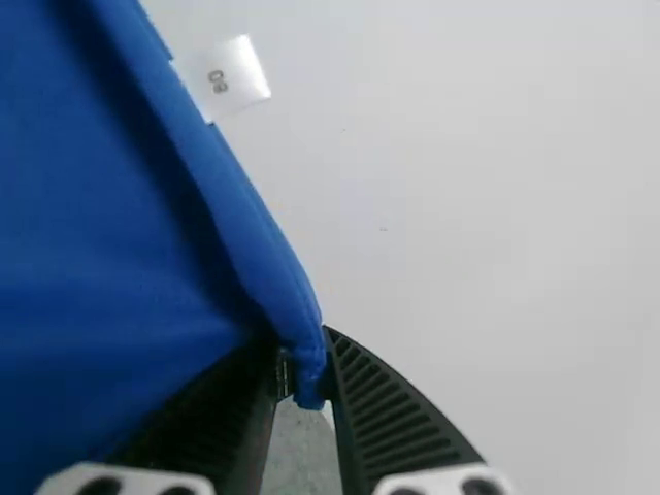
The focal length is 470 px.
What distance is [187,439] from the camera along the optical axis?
81 mm
